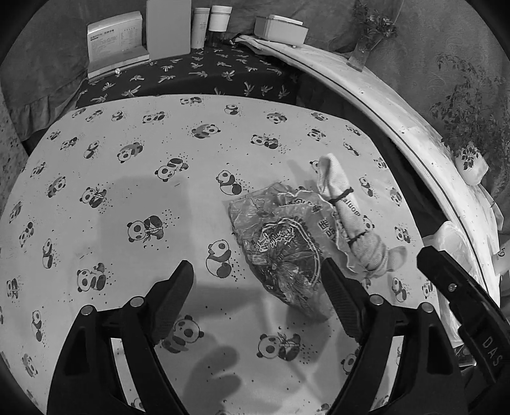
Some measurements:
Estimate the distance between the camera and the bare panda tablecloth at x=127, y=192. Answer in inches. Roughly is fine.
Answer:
approximately 7 inches
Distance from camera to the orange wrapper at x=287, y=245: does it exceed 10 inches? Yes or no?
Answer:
no
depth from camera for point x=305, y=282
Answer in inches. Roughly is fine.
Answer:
approximately 6 inches
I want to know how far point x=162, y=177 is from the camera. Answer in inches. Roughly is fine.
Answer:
approximately 7 inches
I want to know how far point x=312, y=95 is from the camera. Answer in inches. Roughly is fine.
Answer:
approximately 25 inches
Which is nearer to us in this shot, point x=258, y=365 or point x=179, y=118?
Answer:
point x=258, y=365
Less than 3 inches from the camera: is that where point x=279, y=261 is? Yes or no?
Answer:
no
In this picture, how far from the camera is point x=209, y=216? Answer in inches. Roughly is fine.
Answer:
approximately 7 inches
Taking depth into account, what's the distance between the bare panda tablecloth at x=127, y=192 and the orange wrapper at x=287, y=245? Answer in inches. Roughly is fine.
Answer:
approximately 6 inches
